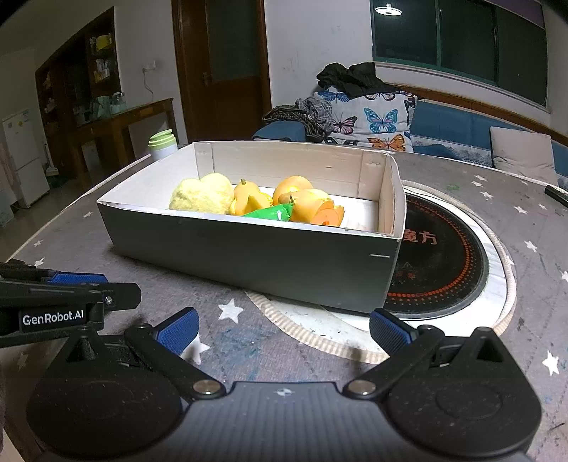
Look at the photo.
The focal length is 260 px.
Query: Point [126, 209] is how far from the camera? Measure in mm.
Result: It's 201 millimeters away.
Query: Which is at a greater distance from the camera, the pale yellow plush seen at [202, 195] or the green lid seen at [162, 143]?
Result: The more distant is the green lid.
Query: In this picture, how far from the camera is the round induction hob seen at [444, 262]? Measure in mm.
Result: About 233 millimeters.
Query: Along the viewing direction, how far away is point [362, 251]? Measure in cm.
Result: Around 15.8 centimeters.
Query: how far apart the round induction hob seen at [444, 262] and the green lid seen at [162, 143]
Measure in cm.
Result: ~53.4 centimeters
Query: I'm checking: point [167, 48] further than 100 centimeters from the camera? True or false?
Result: true
